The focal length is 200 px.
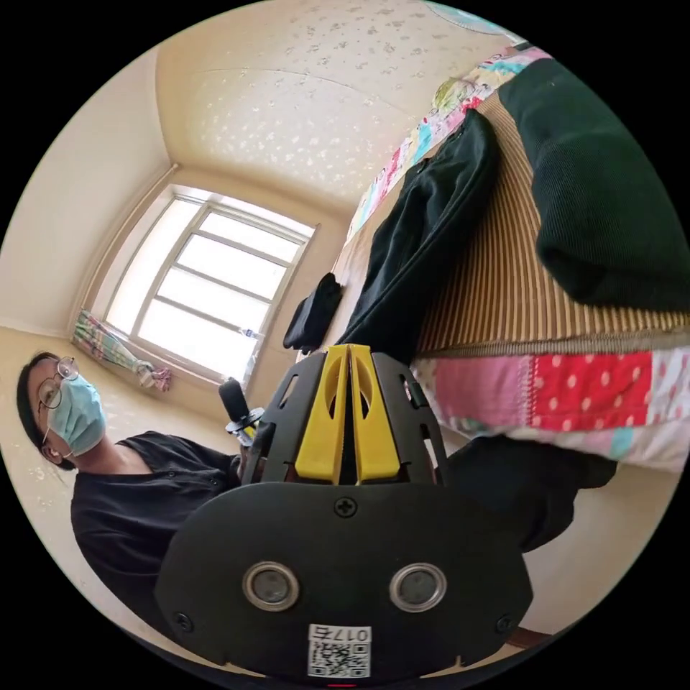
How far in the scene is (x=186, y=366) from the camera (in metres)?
1.54

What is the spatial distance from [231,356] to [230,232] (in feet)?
4.44

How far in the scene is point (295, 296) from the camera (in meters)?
1.79

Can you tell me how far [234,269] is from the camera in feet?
5.81

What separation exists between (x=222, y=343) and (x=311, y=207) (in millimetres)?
1683

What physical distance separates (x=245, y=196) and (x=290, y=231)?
2.149 ft

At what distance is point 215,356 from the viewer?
1.68 meters

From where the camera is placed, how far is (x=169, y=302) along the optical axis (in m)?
1.50

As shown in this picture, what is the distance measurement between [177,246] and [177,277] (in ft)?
1.21

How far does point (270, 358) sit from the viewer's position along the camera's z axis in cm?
173.3

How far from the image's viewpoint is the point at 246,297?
180.1 cm

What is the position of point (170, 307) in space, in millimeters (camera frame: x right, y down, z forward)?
(-1737, -439, 1519)

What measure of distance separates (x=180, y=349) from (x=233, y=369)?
58.8 cm

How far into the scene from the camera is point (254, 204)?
164.7 centimetres

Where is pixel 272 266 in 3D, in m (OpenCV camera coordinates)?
(-0.777, -0.894, 1.909)

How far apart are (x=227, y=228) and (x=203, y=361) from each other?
4.736 feet

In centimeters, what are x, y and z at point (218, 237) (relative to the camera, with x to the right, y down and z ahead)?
(-137.8, -122.9, 170.4)

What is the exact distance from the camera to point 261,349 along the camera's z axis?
171.0 centimetres
